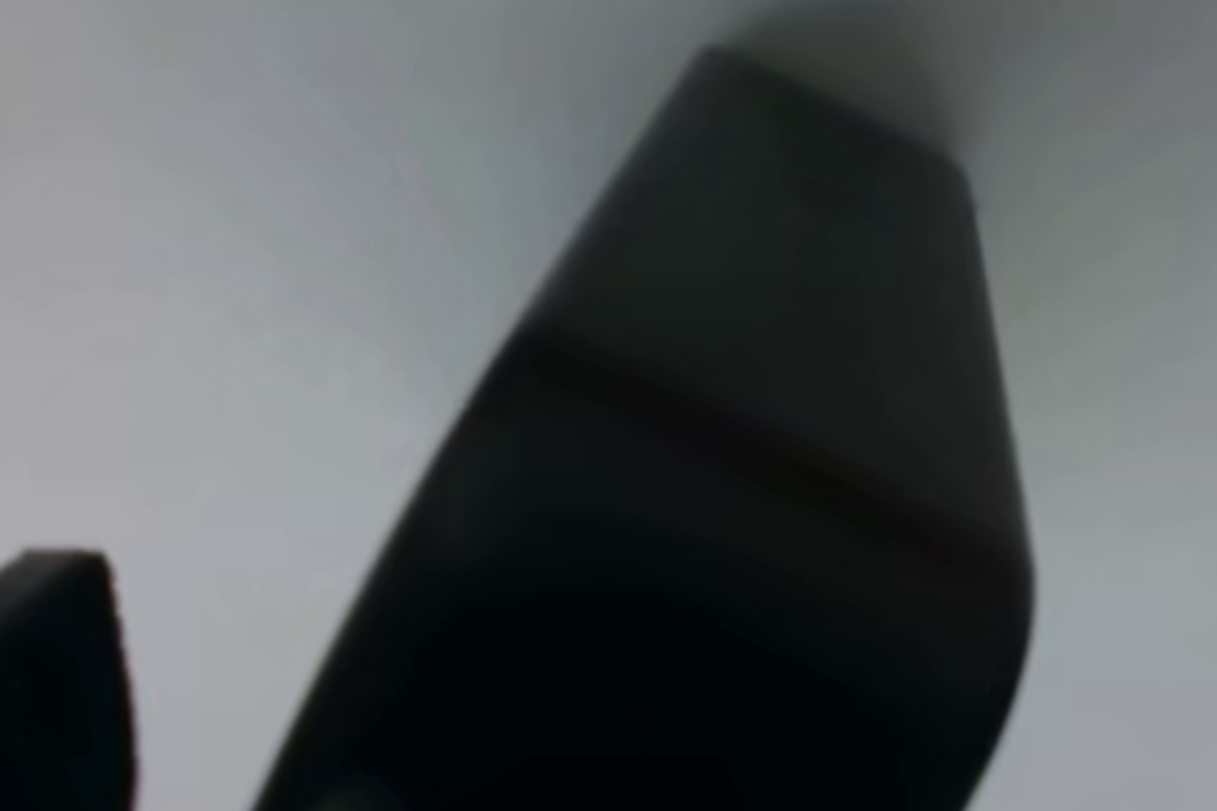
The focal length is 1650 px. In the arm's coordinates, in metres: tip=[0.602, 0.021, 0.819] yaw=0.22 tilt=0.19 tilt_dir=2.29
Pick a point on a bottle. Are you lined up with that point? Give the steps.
Bottle: pixel (752, 436)
Going straight down, the gripper lands at: (765, 608)
Offset right in the image ≈ 0.000 m
Offset up in the image ≈ 0.023 m
Image right, in the arm's axes = (cos(yaw), sin(yaw)) = (cos(0.22), sin(0.22)) = (0.976, 0.218)
Image up, in the arm's axes = (-sin(yaw), cos(yaw)) = (-0.218, 0.976)
Move = offset right * image right + offset up * image up = 0.000 * (0.976, 0.218) + 0.023 * (-0.218, 0.976) = (-0.005, 0.022) m
Target = tip + move = (0.602, 0.021) + (-0.005, 0.022) = (0.597, 0.043) m
Distance to move = sqrt((-0.005)^2 + 0.022^2) = 0.023 m
Lined up (within 0.02 m)? 0.023 >= 0.02, so no
